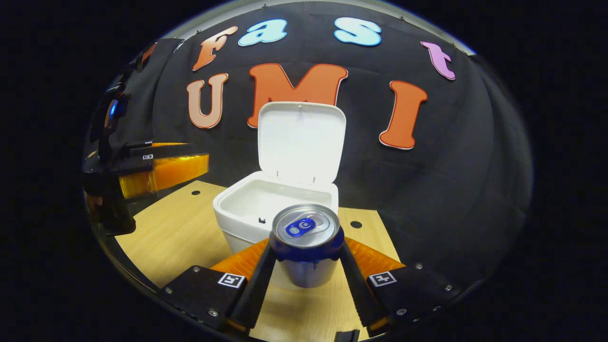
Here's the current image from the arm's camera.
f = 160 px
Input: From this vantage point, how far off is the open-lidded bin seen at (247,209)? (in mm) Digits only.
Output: 330
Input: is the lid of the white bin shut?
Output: No, the white bin's lid is standing open.
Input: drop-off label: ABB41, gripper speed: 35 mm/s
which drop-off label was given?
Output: The drop-off label is ABB41.
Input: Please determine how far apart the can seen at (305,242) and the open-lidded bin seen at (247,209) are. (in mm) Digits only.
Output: 263
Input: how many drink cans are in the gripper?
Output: There is one can between the gripper fingers.
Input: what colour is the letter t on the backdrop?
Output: pinkish purple
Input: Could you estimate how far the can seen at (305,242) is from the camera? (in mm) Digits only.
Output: 106
